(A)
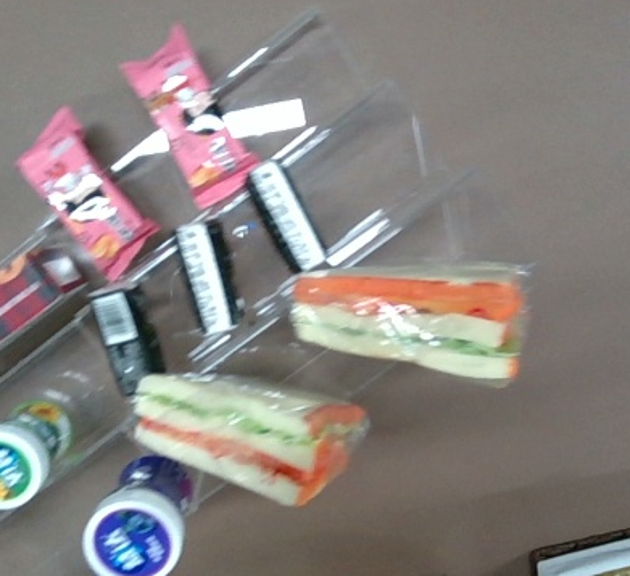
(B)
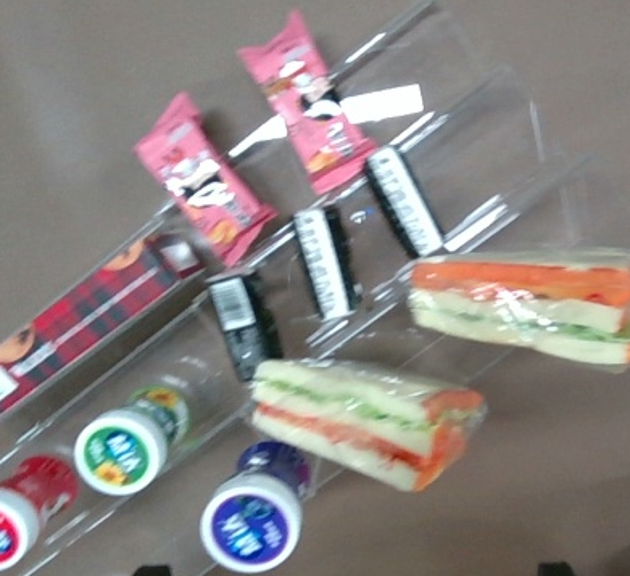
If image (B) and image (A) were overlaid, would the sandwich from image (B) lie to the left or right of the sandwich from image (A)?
right
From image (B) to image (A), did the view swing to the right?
yes
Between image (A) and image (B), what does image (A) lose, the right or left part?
left
